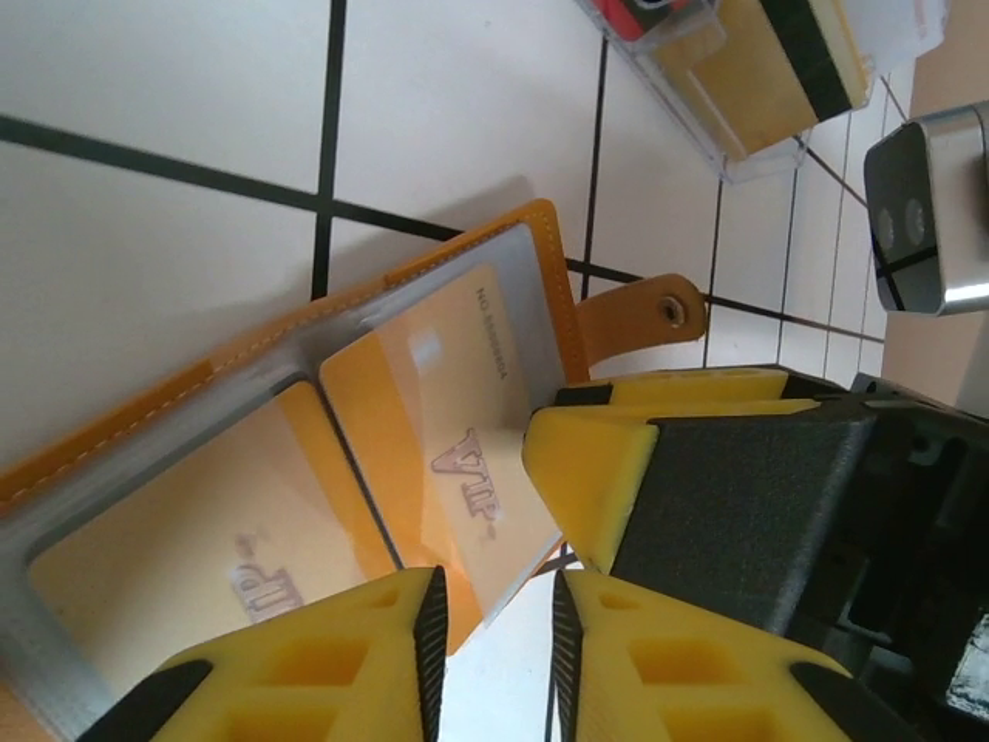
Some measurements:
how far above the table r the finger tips 0.060 m
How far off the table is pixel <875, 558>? 0.098 m
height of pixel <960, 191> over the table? 0.102 m
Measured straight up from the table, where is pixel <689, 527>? 0.070 m
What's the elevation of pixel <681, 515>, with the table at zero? 0.068 m
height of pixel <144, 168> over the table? 0.000 m
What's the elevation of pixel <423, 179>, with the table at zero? 0.000 m
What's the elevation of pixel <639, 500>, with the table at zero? 0.061 m
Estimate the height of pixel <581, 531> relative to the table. 0.048 m
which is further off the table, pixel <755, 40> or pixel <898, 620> Pixel <898, 620>
